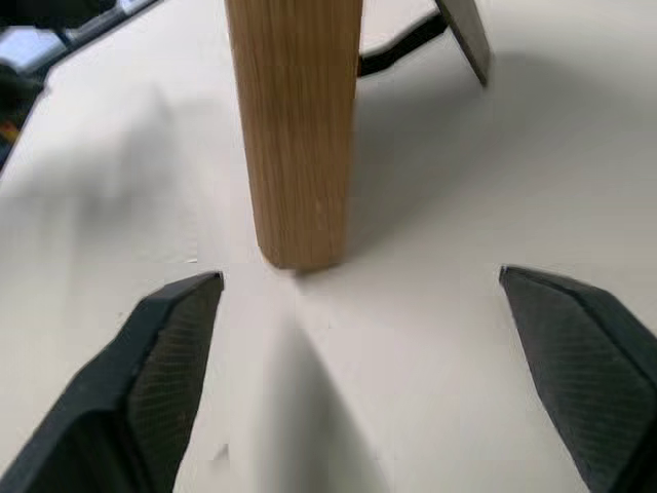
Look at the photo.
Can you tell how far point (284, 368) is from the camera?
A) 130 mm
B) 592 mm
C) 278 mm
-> A
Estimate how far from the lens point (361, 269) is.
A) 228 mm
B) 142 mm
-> B
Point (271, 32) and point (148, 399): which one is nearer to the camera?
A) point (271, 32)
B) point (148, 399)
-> B
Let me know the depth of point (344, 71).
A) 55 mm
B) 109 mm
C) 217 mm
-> B
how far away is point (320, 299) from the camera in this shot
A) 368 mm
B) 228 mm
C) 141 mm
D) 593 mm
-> C
